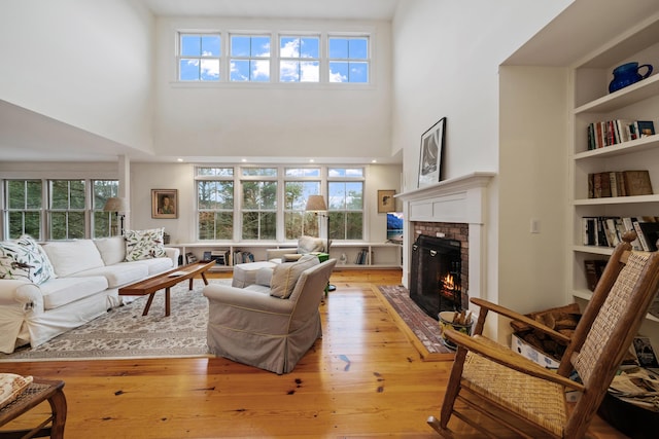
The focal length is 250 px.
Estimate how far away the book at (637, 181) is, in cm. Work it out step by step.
Edge pixels: (624, 183), (651, 183)
Physical size ~ 18.0 cm
Size in the image = 651 - 624 = 27 px
Depth = focal length * physical size / size in the image = 250 * 18.0 / 27 = 166.7 cm
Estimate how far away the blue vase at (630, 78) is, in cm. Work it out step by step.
Edge pixels: (608, 87), (653, 67)
Physical size ~ 32.4 cm
Size in the image = sqrt((653 - 608)**2 + (87 - 67)**2) = 49 px
Depth = focal length * physical size / size in the image = 250 * 32.4 / 49 = 165.3 cm
